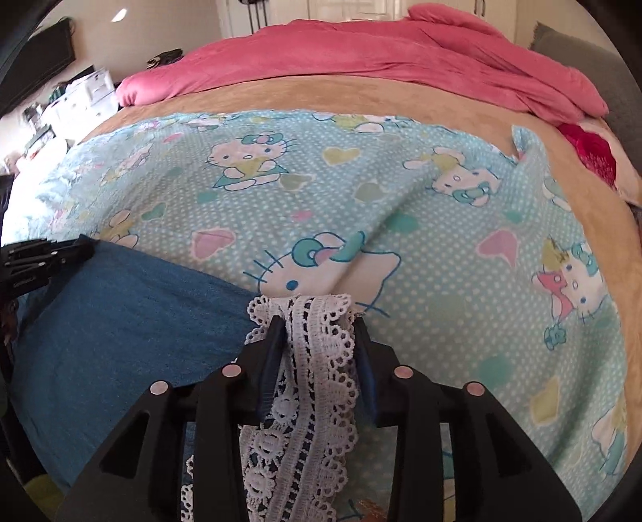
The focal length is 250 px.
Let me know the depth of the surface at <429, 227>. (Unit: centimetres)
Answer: 15.6 centimetres.
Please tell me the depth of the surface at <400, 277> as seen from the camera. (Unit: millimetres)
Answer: Maybe 136 millimetres.
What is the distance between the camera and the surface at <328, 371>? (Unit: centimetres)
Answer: It's about 8.8 centimetres away.
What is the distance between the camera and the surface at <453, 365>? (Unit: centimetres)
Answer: It's 10.4 centimetres away.
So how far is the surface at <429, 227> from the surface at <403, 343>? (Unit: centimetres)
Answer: It comes to 8.3 centimetres.
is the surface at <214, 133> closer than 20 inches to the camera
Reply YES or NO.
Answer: YES
